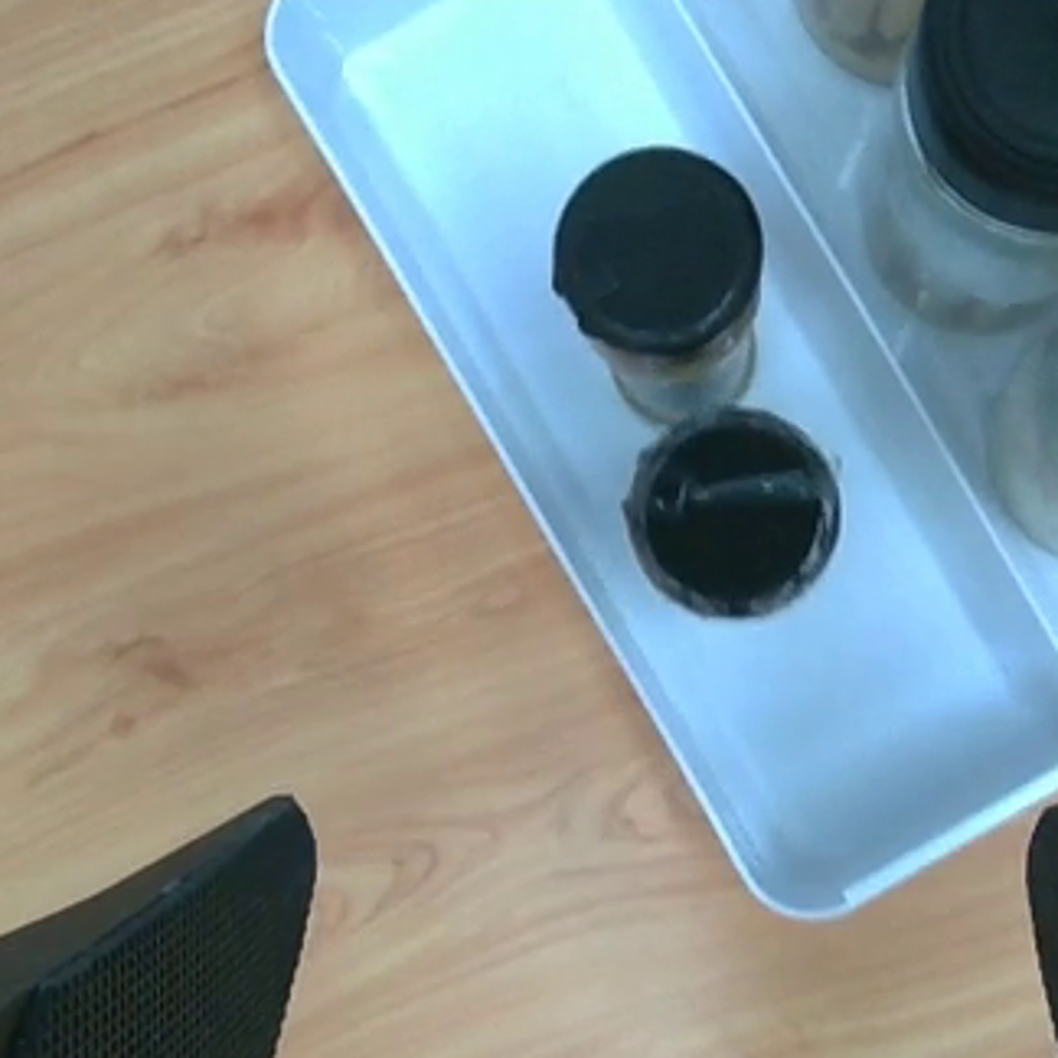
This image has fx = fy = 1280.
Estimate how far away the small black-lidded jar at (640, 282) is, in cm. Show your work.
Physical size ≈ 4.0 cm
Opposite edges: (552, 273), (756, 294)
Apparent size = √((756 - 552)² + (294 - 273)²) = 205 px
Distance = focal length × physical size / apparent size = 1280 × 4.0 / 205 = 25.0 cm
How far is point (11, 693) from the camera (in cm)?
36.7
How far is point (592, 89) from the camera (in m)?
0.351
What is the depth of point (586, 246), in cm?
24.8
